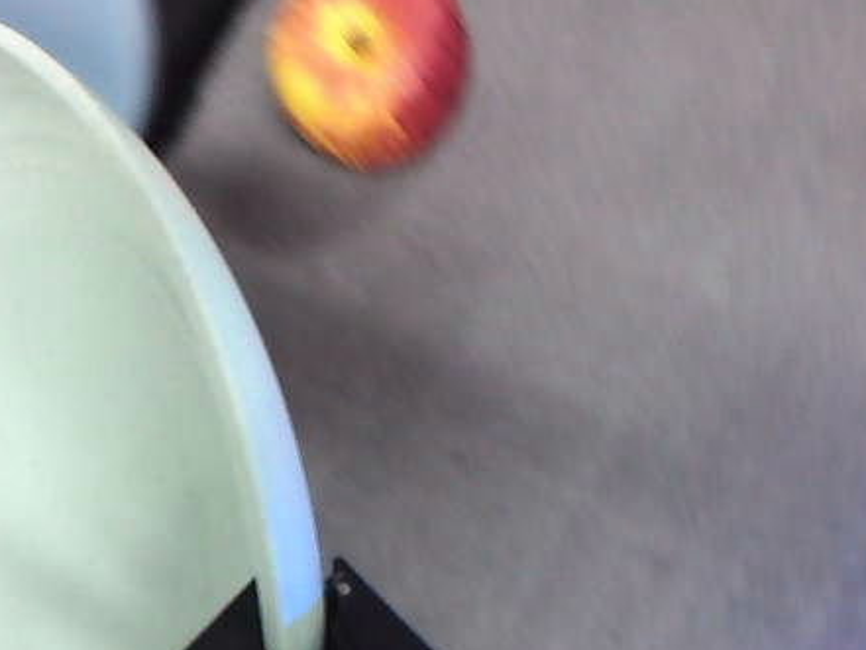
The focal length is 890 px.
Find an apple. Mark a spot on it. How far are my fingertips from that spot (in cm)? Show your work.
Where the fingertips would meet: at (306, 590), depth ≈ 13.3 cm
Apple: at (368, 36), depth ≈ 30.6 cm
Ahead = object depth − fingertip depth = 30.6 − 13.3 = 17.3 cm
Right of the fingertips ≈ 2.1 cm
Down from the fingertips ≈ -15.5 cm
Total distance = √(ahead² + right² + down²) = √(17.3² + 2.1² + (-15.5)²) = 23.3 cm
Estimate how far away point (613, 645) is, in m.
0.30
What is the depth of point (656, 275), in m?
0.32
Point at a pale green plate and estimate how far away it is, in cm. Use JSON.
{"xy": [32, 466], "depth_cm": 19.3}
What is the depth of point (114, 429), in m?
0.17
